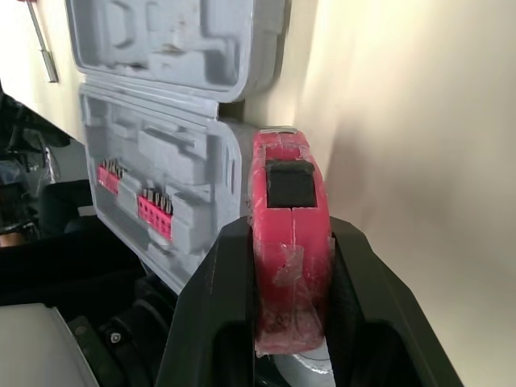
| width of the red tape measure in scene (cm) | 1.7 |
